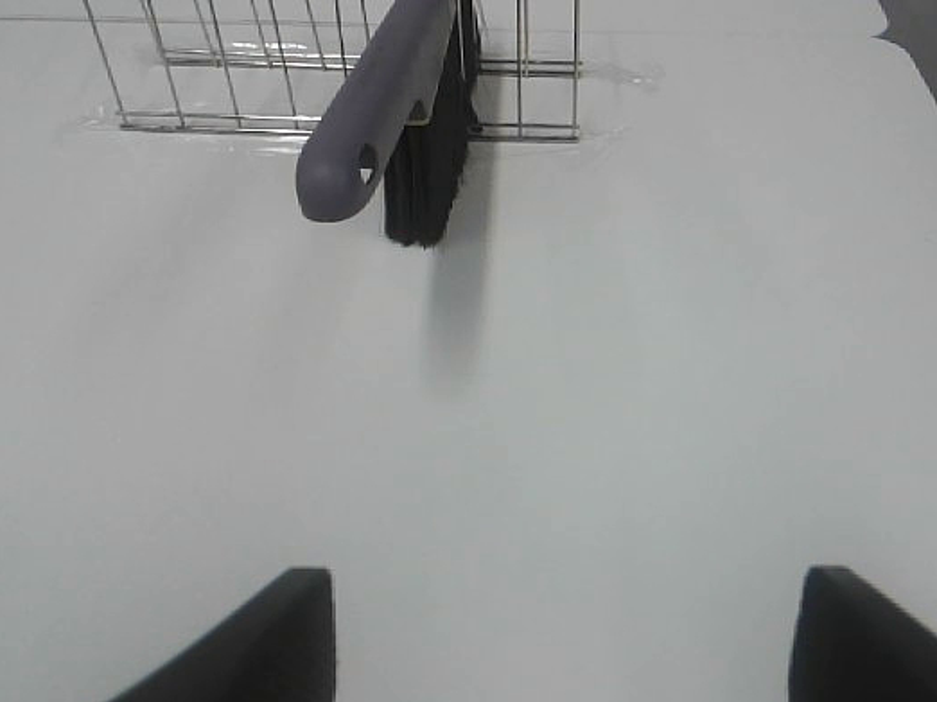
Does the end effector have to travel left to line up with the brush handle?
Yes.
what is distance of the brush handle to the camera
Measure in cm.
39.2
